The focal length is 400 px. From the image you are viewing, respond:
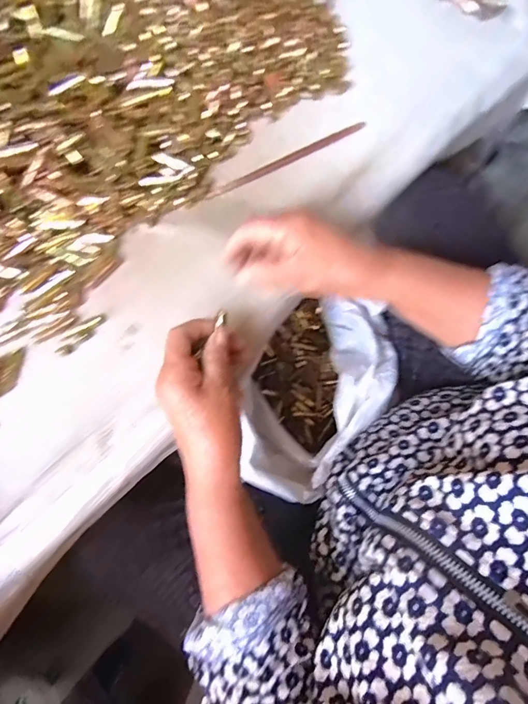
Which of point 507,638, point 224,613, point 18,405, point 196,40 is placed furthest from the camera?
point 196,40

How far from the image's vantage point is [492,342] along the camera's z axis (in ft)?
1.056

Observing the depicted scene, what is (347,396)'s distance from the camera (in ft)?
1.537

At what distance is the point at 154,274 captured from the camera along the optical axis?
400 millimetres

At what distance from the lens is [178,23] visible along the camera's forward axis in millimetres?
413

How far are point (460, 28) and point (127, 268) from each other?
0.445 metres

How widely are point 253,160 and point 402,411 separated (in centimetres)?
30.6

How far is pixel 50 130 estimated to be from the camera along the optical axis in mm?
394

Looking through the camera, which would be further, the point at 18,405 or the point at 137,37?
the point at 137,37

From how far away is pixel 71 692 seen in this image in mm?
625

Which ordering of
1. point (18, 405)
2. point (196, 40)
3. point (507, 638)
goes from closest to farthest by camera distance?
point (507, 638)
point (18, 405)
point (196, 40)

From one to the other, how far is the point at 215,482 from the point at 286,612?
10.7 centimetres

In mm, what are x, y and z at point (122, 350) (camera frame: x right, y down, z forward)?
(-135, -1, 383)

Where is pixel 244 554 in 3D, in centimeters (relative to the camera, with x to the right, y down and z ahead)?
(-1.4, 14.7, 29.2)

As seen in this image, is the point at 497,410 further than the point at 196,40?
No

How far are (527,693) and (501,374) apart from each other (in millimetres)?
236

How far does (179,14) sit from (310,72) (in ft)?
0.478

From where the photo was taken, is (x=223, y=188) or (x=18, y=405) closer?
(x=18, y=405)

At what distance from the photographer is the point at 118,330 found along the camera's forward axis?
0.386 meters

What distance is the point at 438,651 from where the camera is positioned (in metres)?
0.189

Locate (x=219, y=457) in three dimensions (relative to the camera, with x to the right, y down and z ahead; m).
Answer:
(-0.033, 0.078, 0.297)

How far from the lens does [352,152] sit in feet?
1.418

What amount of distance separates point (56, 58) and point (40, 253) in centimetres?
23.2
